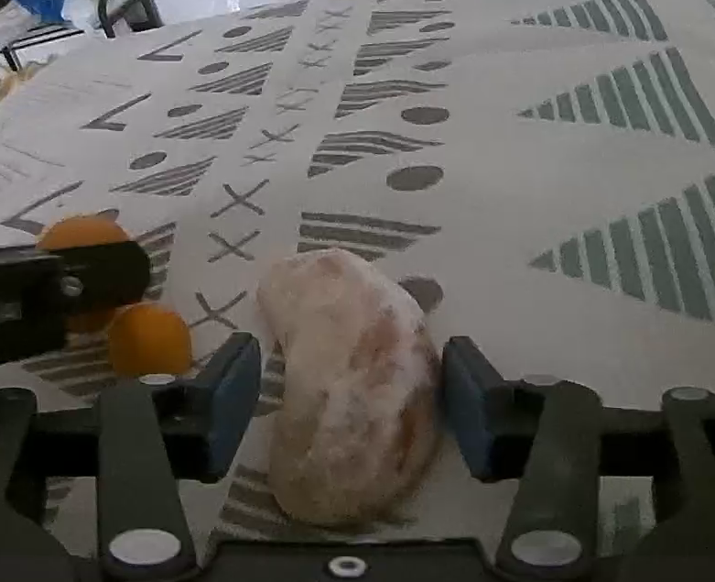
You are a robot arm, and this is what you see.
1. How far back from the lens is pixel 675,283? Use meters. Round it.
around 0.17 m
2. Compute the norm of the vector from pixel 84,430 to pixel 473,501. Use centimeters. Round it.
around 9 cm
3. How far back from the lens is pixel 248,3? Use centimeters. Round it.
around 147 cm
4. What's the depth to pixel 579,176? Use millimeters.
around 215 mm
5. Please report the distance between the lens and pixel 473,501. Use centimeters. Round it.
around 15 cm
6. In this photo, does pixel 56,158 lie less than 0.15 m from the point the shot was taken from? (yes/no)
no
